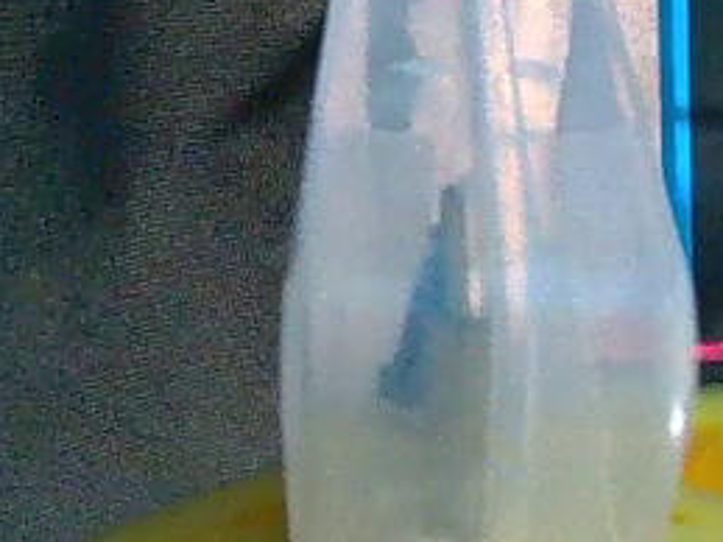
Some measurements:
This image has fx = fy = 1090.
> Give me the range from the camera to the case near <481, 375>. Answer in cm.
5 cm.
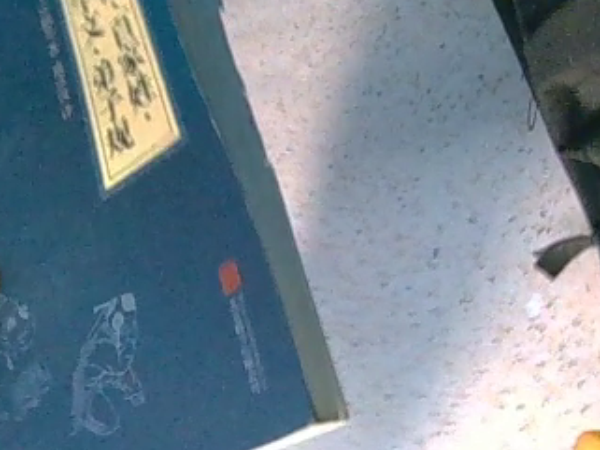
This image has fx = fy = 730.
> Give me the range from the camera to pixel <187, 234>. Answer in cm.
18 cm.
